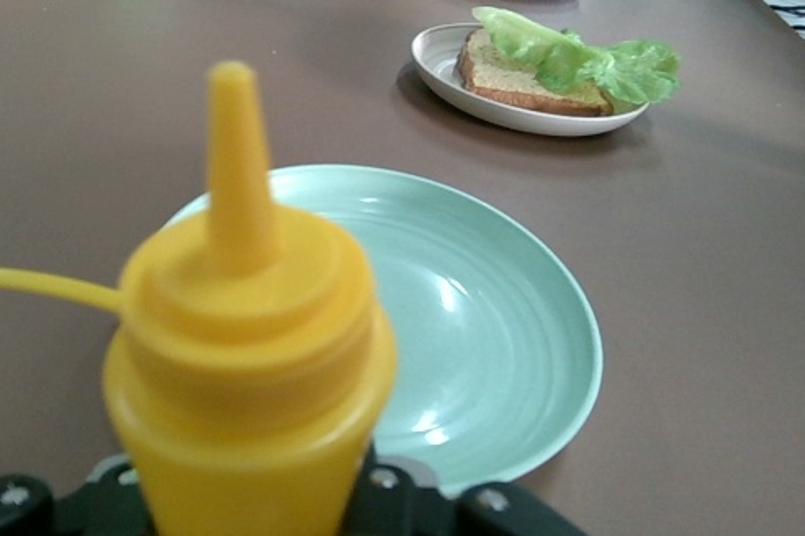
27cm forward along the gripper axis — would that still leave it short of the plate located at (493, 322)?
Answer:
no
How far is the plate located at (493, 322) laterally from where the fingertips are? Round it.
Answer:
9cm to the right
